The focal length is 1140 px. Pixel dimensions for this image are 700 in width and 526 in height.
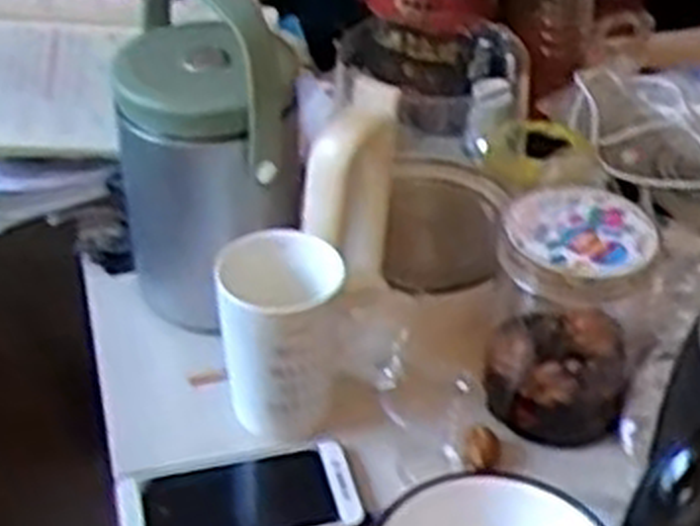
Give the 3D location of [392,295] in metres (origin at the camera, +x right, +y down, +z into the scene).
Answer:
(0.032, 0.024, 0.848)

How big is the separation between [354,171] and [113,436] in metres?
0.25

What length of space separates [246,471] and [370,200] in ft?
0.71

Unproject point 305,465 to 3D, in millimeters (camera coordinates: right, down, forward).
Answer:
(-30, 135, 756)

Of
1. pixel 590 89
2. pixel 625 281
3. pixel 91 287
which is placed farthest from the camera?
pixel 590 89

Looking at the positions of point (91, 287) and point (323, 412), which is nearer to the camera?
point (323, 412)

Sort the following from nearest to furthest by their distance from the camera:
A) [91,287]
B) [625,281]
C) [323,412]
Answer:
[625,281]
[323,412]
[91,287]

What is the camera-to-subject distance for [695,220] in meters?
0.91

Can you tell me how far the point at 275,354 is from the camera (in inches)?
28.76

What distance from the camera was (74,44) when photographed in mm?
1084

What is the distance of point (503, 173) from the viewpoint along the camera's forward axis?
0.92m

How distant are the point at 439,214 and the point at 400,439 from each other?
0.21 meters

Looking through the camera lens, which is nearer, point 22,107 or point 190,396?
point 190,396

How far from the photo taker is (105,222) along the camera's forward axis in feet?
3.24

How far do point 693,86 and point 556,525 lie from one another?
52.5 cm

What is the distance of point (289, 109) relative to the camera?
803mm

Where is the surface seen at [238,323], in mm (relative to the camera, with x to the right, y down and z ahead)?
(-71, 38, 718)

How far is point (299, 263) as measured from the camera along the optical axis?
2.498ft

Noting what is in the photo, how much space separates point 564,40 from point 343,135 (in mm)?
387

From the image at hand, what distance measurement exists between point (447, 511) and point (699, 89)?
0.55 metres

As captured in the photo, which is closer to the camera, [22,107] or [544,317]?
[544,317]

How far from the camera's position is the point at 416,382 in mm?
818

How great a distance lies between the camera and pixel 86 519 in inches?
47.93
